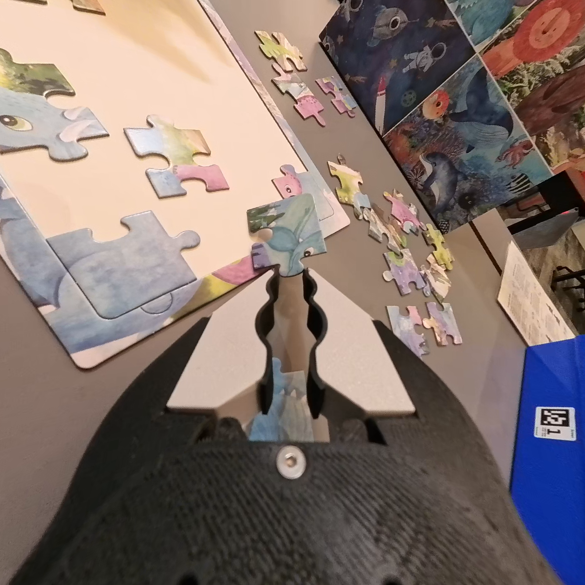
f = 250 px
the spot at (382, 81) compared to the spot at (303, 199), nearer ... the spot at (303, 199)
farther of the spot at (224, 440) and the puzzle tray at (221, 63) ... the puzzle tray at (221, 63)
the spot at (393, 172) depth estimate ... 312 mm
